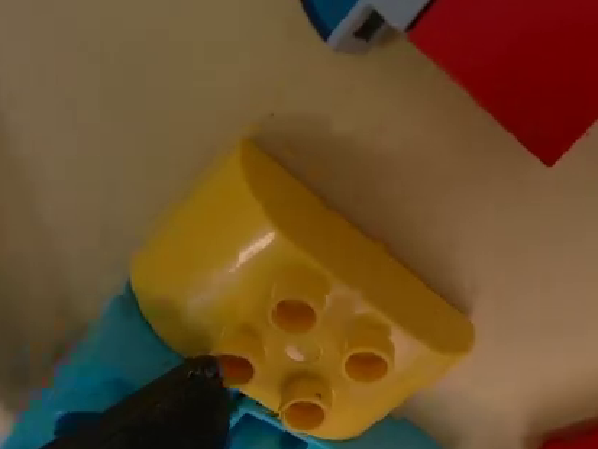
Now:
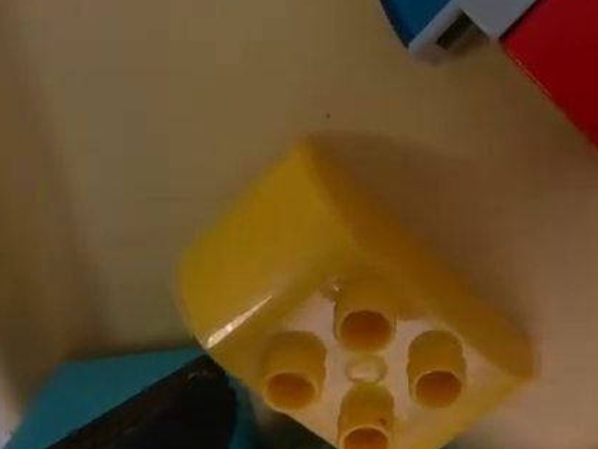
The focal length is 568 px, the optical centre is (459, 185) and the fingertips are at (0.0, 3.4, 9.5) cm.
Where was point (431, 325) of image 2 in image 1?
[357, 311]
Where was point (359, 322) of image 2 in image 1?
[290, 309]
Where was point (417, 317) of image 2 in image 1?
[343, 304]
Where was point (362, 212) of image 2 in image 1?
[294, 208]
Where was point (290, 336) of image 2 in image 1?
[230, 322]
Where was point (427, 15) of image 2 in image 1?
[341, 13]
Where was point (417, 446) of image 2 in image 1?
[355, 416]
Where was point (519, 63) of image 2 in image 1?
[423, 50]
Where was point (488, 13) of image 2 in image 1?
[394, 8]
